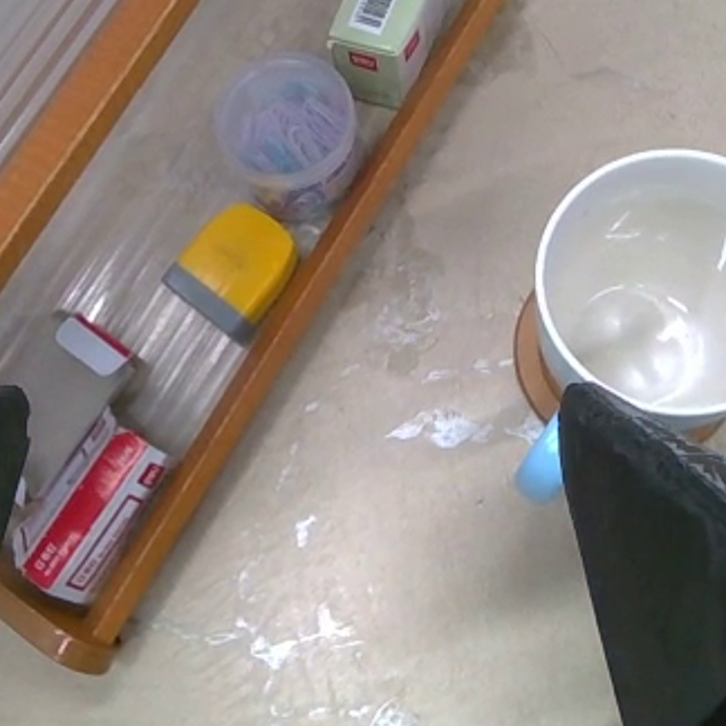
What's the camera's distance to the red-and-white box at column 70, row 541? ~34.0 cm
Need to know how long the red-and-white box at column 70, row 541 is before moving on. ~6.8 cm
